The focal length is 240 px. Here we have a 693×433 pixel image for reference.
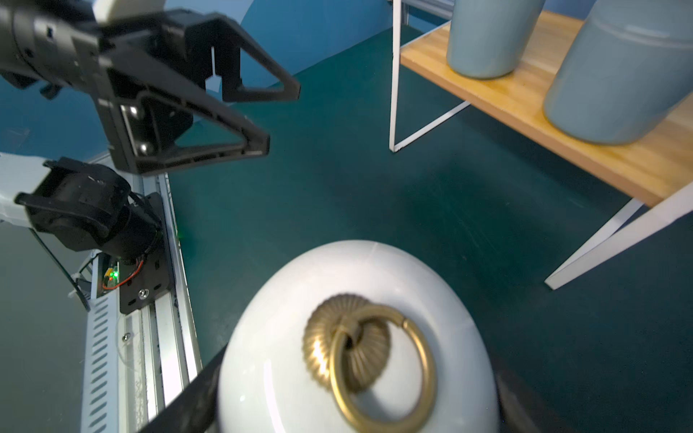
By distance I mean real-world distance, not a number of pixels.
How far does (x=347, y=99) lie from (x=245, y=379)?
57.3cm

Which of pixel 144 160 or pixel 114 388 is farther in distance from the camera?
pixel 114 388

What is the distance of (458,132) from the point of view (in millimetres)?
455

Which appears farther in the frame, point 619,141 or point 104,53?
point 619,141

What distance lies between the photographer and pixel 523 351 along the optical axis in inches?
10.35

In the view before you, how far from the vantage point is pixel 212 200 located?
17.55 inches

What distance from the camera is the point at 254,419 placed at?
0.06 m

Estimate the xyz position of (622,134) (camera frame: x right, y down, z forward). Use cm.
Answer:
(20.7, -5.0, 18.1)

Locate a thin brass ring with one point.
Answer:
[379,359]

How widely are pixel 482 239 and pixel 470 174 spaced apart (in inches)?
4.42

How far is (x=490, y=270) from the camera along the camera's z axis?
313 mm

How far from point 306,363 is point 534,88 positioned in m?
0.32

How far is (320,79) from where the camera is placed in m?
0.63

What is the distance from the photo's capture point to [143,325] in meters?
0.34

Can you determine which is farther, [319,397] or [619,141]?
[619,141]

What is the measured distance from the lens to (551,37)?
0.957 ft

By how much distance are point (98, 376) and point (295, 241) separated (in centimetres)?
28.9

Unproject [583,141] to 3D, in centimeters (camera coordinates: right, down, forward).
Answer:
(19.8, -5.1, 20.2)
